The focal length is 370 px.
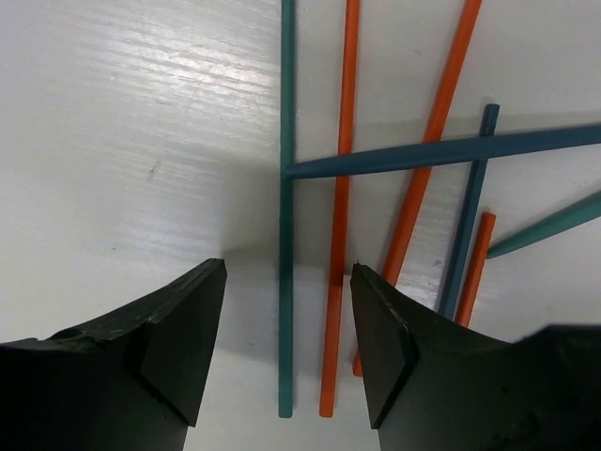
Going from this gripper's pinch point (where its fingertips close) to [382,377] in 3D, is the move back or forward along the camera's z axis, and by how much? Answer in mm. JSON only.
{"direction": "back", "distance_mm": 57}

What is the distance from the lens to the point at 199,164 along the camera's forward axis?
0.141 metres

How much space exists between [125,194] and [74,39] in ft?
0.184

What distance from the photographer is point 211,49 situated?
0.126 m

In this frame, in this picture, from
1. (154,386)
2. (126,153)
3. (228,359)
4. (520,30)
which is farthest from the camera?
(228,359)

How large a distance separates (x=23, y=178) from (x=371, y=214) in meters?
0.139

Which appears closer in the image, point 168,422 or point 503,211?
point 168,422

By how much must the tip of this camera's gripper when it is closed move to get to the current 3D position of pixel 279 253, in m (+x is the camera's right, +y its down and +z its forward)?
(-0.003, -0.007, 0.003)

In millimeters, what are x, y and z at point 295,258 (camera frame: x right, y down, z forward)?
(-2, 12, 153)

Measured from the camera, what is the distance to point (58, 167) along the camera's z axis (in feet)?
0.471

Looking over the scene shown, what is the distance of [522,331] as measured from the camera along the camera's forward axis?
0.532 ft

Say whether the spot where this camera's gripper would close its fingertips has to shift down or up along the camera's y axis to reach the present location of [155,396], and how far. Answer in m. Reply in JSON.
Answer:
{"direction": "down", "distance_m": 0.022}

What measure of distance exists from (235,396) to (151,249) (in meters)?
0.084

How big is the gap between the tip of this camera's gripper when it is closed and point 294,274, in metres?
0.008

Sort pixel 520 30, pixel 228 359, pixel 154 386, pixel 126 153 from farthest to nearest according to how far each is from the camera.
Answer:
pixel 228 359
pixel 126 153
pixel 520 30
pixel 154 386

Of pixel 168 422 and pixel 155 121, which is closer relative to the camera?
pixel 168 422

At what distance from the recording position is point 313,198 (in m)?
0.143

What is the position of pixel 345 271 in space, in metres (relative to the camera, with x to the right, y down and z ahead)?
(0.019, 0.018, 0.154)

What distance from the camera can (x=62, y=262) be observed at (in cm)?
15.8

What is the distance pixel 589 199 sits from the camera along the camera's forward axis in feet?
0.455

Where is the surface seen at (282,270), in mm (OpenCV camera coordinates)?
(-8, 17, 154)

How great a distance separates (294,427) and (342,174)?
0.133m

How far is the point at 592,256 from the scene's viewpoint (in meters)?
0.148

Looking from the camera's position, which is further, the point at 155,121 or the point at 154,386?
the point at 155,121

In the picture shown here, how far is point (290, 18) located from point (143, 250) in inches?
4.18

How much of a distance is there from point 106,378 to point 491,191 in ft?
0.450

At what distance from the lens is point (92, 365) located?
0.195ft
